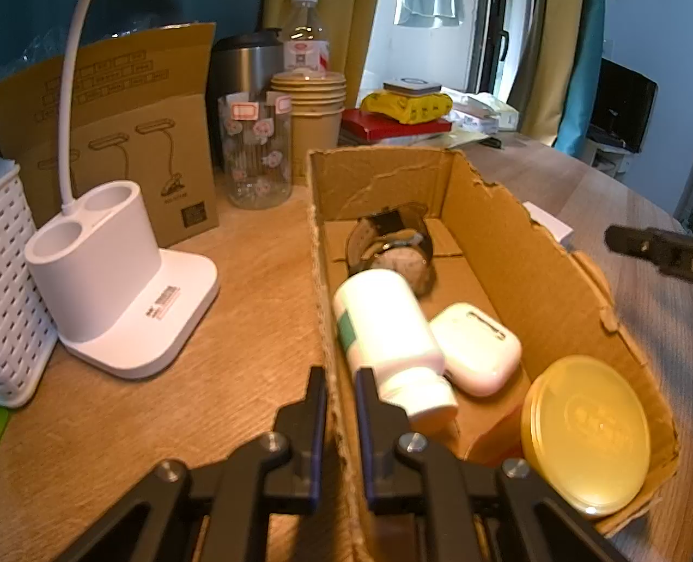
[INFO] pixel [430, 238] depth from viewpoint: 0.204 meters
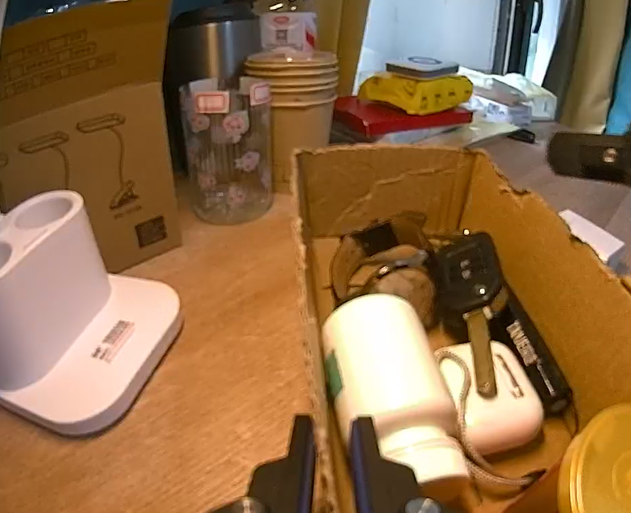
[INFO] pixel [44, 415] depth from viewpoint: 0.147 meters
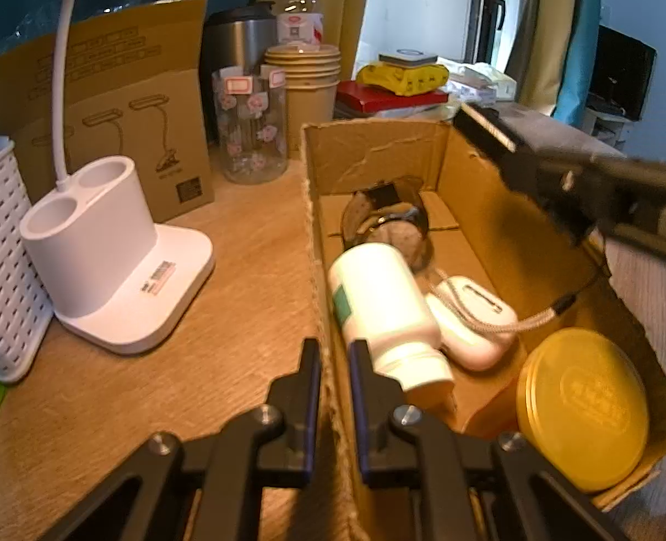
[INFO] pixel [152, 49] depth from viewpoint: 0.162 meters
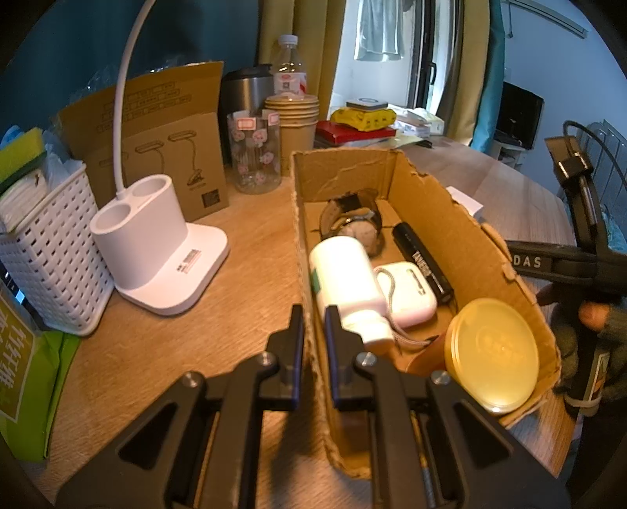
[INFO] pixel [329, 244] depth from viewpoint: 0.159 meters
